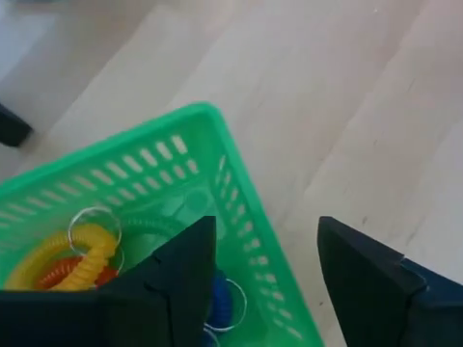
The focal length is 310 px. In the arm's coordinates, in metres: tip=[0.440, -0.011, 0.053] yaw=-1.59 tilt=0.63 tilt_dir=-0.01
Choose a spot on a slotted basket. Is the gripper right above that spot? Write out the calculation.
Slotted basket: pixel (162, 173)
Where the gripper would land: (258, 241)
Error right in the picture ≈ -0.047 m
Error up in the picture ≈ 0.032 m
Picture right, in the arm's axes = (cos(yaw), sin(yaw)) = (cos(-1.59), sin(-1.59)) = (-0.019, -1.000)
Picture up, in the arm's axes = (-sin(yaw), cos(yaw)) = (1.000, -0.019)
Move = error right × picture right + error up × picture up = -0.047 × (-0.019, -1.000) + 0.032 × (1.000, -0.019) = (0.033, 0.046) m
Goal = tip + move = (0.440, -0.011) + (0.033, 0.046) = (0.473, 0.035) m
Distance to move = √(0.033² + 0.046²) = 0.057 m
Lined up (within 0.02 m)? 0.057 ≥ 0.02, so no
